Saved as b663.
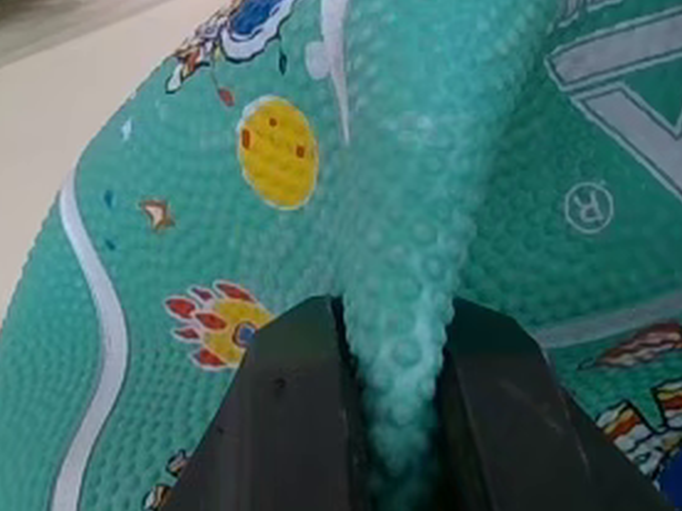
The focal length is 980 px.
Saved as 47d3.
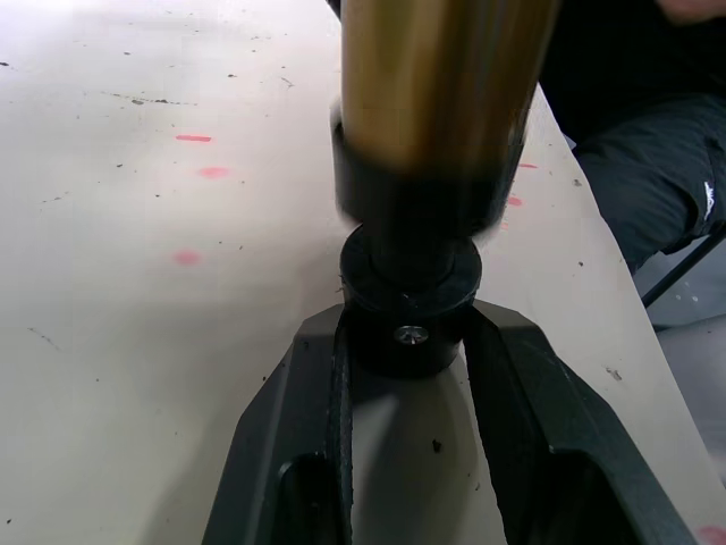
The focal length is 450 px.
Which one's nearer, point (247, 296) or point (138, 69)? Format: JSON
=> {"result": "point (247, 296)"}
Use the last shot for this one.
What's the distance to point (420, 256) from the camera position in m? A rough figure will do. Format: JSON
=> {"result_m": 0.08}
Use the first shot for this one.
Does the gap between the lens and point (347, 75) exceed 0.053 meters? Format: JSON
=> {"result": true}
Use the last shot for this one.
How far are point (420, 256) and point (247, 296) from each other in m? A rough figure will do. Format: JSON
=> {"result_m": 0.05}
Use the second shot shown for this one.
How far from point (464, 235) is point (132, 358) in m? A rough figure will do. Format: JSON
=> {"result_m": 0.07}
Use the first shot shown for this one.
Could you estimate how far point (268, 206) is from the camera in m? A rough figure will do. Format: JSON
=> {"result_m": 0.11}
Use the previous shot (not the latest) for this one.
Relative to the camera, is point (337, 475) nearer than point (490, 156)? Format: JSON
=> {"result": true}
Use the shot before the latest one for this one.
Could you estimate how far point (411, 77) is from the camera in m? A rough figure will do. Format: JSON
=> {"result_m": 0.09}
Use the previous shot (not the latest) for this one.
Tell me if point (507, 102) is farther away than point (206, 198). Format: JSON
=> {"result": false}
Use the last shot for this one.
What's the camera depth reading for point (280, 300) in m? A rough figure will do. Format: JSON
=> {"result_m": 0.11}
